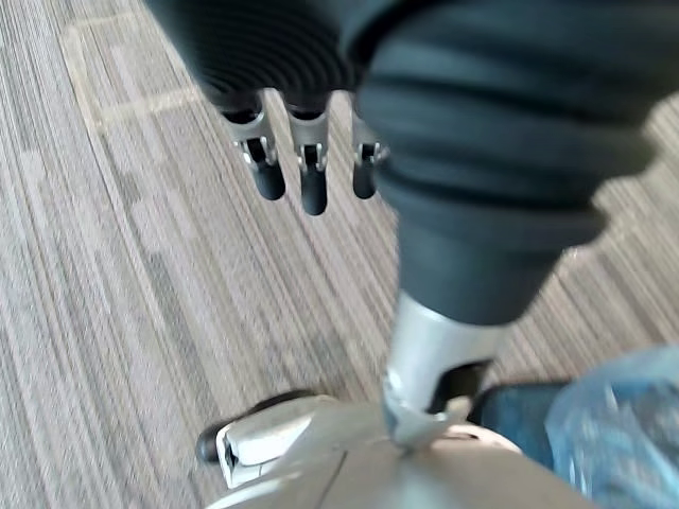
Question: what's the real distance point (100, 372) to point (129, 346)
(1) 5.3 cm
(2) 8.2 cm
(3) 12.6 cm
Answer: 1

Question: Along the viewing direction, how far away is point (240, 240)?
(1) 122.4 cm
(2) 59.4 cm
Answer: 2

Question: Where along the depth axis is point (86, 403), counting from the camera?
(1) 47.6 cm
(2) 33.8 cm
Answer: 1

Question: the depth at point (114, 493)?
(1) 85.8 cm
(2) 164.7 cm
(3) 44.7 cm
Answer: 3

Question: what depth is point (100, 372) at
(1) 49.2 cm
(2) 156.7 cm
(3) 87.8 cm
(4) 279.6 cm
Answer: 1

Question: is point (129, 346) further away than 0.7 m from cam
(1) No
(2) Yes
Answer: 1

